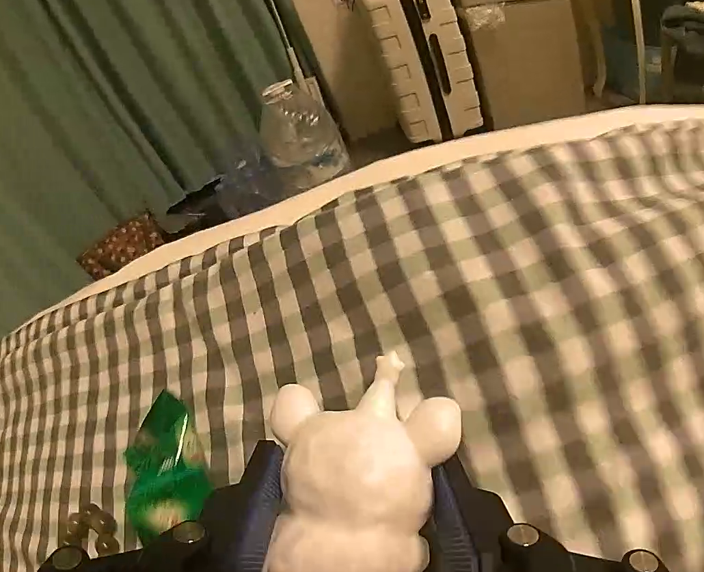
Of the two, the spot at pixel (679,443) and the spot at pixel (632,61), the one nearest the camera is the spot at pixel (679,443).
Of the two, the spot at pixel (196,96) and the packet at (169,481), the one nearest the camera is the packet at (169,481).
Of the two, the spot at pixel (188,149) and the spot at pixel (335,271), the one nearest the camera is the spot at pixel (335,271).
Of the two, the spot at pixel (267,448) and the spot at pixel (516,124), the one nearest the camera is the spot at pixel (267,448).
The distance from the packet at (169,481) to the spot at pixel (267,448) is 0.047 m.
